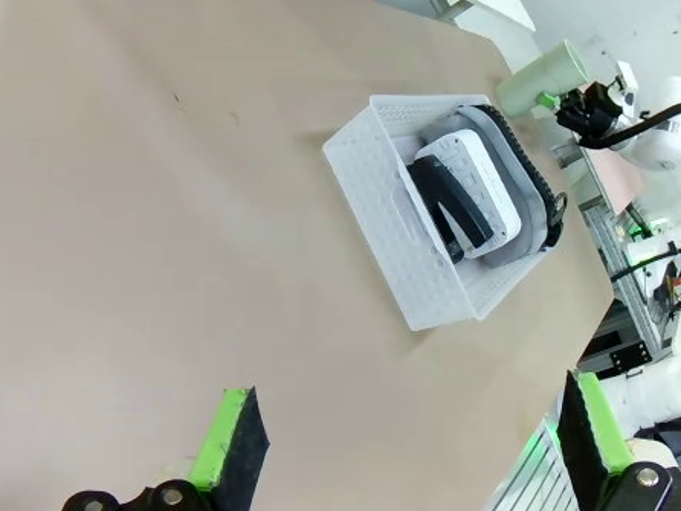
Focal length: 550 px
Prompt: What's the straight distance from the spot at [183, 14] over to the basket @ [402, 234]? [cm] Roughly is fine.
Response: roughly 27 cm

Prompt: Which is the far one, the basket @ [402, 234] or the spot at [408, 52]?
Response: the spot at [408, 52]

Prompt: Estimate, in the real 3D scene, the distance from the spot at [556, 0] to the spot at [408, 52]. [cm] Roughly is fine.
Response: roughly 236 cm

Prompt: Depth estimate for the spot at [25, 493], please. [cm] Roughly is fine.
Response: roughly 23 cm

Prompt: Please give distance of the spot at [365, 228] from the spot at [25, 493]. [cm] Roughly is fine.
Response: roughly 36 cm

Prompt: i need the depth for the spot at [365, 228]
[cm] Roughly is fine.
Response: roughly 50 cm

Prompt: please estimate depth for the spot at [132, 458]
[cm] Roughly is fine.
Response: roughly 28 cm

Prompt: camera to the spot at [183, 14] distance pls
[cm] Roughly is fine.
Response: roughly 44 cm

